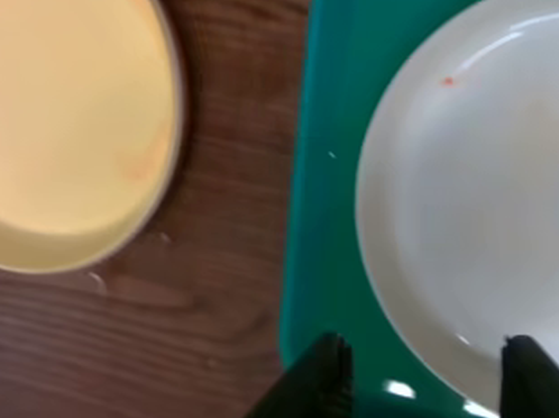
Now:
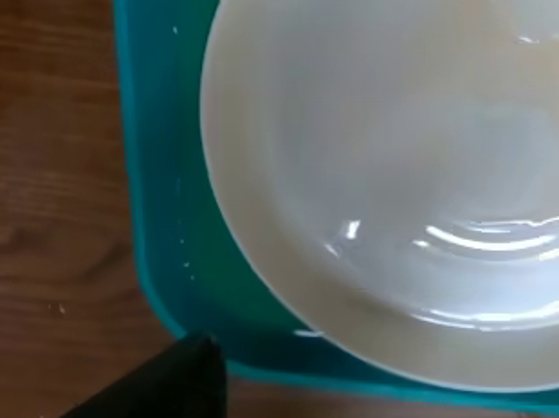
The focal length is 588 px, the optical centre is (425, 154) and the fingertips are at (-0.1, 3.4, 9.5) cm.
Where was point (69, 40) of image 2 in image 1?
[259, 158]
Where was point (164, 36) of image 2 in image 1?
[324, 159]
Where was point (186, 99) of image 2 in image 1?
[335, 206]
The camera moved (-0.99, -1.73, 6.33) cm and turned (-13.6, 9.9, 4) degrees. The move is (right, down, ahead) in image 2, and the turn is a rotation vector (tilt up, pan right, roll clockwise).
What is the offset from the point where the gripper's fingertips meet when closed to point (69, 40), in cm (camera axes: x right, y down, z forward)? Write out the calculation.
Same point in image 1: (259, 158)
Lens distortion: small
Without the rotation = (259, 158) rotated by (13.6, -9.9, -4) degrees = (132, 28)
Disparity in x = 132 - 69 = 63 px
Pixels from centre = 132 - 425 = -293 px
Depth = (focal length × move right - pixels from centre × move ahead) / disparity = (588 × (-0.99) - (-293) × 6.33) / 63 = (-582.12 - (-1854.69)) / 63 = 1272.57 / 63 = 20.2 cm
Right of the camera ≈ -12.4 cm
Down from the camera ≈ -4.0 cm
From the fingertips = (right, down, depth) - fingertips = (-12.4, -4.0, 20.2) - (-0.1, 3.4, 9.5) = (-12.3, -7.4, 10.7) cm
Between the fingers? no
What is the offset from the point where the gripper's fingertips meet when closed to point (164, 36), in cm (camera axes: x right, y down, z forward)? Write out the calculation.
Same point in image 1: (324, 159)
Lens distortion: small
Without the rotation = (324, 159) rotated by (13.6, -9.9, -4) degrees = (206, 25)
Disparity in x = 206 - 164 = 42 px
Pixels from centre = 206 - 425 = -219 px
Depth = (focal length × move right - pixels from centre × move ahead) / disparity = (588 × (-0.99) - (-219) × 6.33) / 42 = (-582.12 - (-1386.27)) / 42 = 804.15 / 42 = 19.1 cm
Right of the camera = (x - centre x) × depth / focal length = (164 - 425) × 19.1 / 588 = -8.5 cm
Down from the camera = (y - centre y) × depth / focal length = (36 - 154) × 19.1 / 588 = -3.8 cm
From the fingertips = (right, down, depth) - fingertips = (-8.5, -3.8, 19.1) - (-0.1, 3.4, 9.5) = (-8.4, -7.2, 9.6) cm
Between the fingers? no
